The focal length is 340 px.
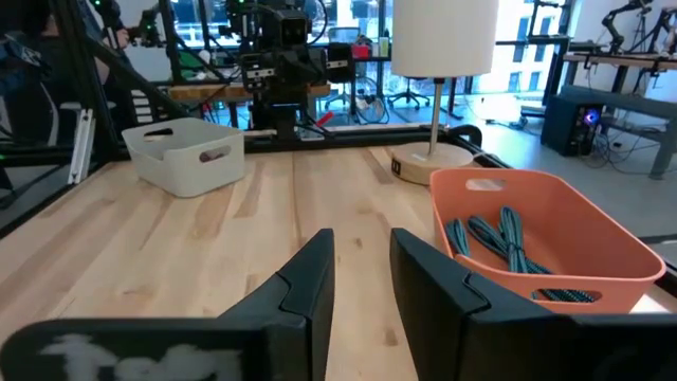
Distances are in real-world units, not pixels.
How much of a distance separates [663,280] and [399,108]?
184.20 inches

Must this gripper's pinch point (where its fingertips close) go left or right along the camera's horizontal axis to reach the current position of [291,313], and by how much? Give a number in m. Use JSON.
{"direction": "left", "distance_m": 0.018}

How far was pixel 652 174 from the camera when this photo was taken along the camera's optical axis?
2.754 meters

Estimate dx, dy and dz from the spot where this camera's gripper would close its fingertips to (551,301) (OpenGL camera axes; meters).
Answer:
(0.153, -0.067, -0.150)

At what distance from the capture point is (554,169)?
2.925 meters

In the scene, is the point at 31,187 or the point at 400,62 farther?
the point at 31,187

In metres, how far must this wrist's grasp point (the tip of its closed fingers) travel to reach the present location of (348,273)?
0.263

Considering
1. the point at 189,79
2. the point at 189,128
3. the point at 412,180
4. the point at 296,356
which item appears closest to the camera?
the point at 296,356

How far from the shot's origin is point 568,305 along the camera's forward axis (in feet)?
0.844

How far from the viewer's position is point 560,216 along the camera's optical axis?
370mm

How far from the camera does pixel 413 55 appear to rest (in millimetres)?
504

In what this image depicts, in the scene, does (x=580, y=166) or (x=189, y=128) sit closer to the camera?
(x=189, y=128)

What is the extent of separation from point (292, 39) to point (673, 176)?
3.568 meters

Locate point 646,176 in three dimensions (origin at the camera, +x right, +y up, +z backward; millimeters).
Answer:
(2520, 99, -2769)

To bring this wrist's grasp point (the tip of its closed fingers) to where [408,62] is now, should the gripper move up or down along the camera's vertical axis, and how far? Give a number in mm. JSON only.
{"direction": "up", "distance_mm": 206}

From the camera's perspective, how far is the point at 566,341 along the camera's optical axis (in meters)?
0.040

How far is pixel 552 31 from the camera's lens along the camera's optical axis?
3.871 m

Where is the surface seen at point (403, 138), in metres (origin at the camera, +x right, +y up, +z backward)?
(0.147, 0.112, -0.764)

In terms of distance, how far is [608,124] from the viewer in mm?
3124

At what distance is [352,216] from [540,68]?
183.26 inches

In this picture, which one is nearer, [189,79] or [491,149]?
[189,79]

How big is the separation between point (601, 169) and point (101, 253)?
3.569m

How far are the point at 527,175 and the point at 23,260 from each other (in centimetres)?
59.0

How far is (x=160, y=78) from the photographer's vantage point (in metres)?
1.969

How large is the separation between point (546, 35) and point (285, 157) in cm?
426.2

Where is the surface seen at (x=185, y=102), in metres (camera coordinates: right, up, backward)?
(-0.733, 0.418, -1.661)

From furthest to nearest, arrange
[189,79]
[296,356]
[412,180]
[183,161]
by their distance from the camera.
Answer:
1. [189,79]
2. [412,180]
3. [183,161]
4. [296,356]
